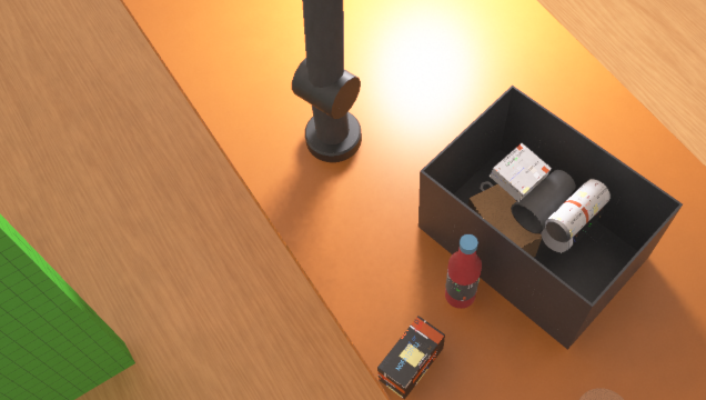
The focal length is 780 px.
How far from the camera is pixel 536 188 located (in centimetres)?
144.2

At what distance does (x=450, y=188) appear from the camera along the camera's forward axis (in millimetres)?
1584

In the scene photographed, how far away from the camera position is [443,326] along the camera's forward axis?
1.492 metres

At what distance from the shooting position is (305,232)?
160.7 cm

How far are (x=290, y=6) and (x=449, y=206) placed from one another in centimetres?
75.9

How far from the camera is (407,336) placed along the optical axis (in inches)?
55.21

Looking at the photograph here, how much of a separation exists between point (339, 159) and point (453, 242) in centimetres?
32.1

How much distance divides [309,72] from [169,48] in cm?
52.5

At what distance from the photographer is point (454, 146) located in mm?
1448

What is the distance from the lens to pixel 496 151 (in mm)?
1664

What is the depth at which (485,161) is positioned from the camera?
5.413 feet

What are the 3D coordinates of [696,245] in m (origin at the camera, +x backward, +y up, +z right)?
(-1.542, -0.089, 0.685)

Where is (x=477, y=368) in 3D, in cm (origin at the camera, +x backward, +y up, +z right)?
(-144.8, -31.3, 23.3)

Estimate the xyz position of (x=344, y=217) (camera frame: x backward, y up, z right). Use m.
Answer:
(-1.620, -0.036, -0.017)

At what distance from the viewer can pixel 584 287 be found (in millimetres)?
1510

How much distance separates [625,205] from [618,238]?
114 mm

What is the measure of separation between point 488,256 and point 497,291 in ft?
0.382
